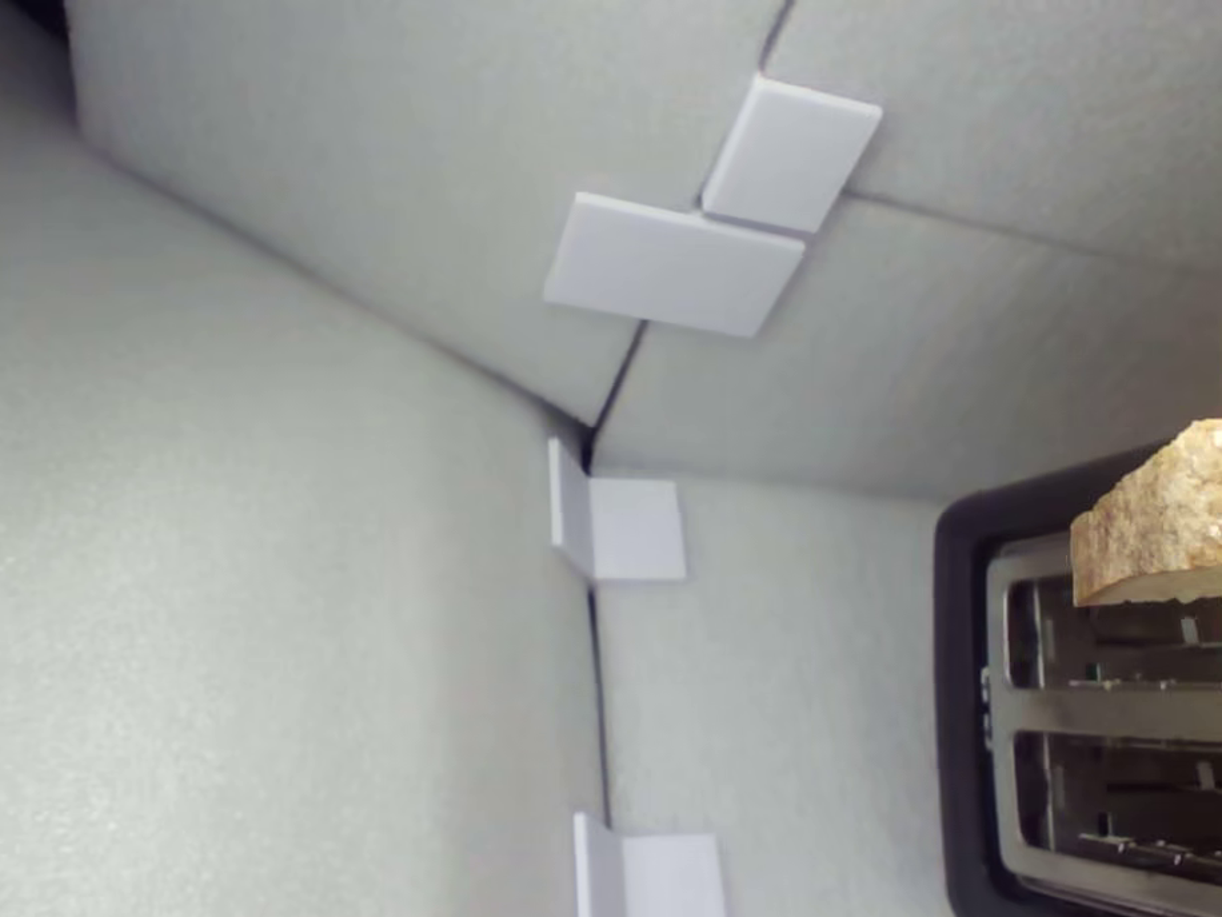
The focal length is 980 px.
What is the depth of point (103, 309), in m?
0.392
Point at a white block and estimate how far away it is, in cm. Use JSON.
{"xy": [799, 135], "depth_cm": 46.9}
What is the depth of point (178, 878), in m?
0.313
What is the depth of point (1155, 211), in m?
0.532
